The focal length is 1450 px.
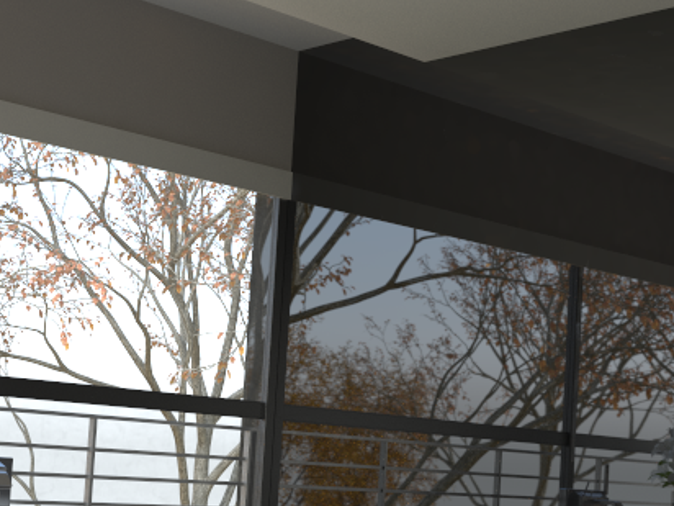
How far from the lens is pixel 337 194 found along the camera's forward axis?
761 cm

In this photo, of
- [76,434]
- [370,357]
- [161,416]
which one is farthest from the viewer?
[161,416]

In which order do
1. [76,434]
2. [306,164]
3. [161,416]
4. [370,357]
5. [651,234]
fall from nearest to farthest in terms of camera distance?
[651,234] < [370,357] < [306,164] < [76,434] < [161,416]

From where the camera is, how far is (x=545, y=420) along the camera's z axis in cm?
642

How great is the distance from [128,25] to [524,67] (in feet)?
6.40

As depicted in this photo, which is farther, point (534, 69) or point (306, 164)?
point (306, 164)

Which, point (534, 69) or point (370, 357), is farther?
point (370, 357)

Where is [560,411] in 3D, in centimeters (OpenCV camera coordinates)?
(98, 70, 637)

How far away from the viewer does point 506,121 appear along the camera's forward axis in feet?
22.5

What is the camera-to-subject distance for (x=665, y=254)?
611cm

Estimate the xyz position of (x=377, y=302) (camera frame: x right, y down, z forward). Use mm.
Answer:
(201, 248, 7290)

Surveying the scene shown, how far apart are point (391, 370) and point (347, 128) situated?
1336mm

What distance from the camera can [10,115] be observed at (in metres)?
6.70

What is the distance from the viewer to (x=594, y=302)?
6332 mm

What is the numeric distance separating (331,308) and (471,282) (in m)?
0.96

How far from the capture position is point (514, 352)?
21.7ft

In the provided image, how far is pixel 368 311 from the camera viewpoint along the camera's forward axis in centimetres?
732

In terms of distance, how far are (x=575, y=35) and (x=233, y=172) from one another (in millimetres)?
1961

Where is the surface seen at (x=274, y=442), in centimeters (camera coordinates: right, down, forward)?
(-34, 101, 770)

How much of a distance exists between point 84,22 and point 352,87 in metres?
1.45

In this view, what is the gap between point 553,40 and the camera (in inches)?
265

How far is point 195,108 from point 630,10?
230 centimetres

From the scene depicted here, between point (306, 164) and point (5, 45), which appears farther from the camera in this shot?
point (306, 164)
